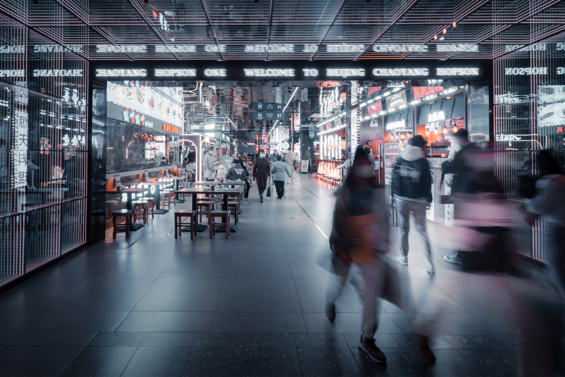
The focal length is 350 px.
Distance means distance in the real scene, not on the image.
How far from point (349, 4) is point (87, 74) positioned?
459 centimetres

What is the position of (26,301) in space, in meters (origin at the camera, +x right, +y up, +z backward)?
(-2.78, -1.22, -3.77)

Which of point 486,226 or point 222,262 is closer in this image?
point 486,226

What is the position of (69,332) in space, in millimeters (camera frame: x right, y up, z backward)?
(-1886, -1279, -3074)

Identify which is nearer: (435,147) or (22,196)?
(22,196)

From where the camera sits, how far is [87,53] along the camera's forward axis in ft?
19.9

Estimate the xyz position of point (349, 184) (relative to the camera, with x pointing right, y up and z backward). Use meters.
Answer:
(0.52, 0.03, -2.69)

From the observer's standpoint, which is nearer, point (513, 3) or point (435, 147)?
point (513, 3)

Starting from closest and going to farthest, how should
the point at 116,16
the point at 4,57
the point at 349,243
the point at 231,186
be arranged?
the point at 349,243, the point at 4,57, the point at 116,16, the point at 231,186

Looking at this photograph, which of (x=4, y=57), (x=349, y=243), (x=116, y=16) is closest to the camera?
(x=349, y=243)

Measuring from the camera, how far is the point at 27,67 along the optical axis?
4.35m

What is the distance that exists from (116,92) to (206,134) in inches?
794

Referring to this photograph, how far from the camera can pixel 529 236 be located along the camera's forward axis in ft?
17.0

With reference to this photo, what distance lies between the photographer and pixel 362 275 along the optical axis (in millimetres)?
2686

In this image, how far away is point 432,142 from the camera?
39.2ft

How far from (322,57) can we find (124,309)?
5017 mm

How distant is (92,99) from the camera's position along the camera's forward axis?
6.21 metres

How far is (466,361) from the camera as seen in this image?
2.68m

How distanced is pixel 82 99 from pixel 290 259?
4538 mm

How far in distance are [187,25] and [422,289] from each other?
200 inches

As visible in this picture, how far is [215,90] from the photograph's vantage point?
533 inches

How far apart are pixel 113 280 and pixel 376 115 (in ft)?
47.1

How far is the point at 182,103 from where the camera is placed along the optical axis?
54.6 ft
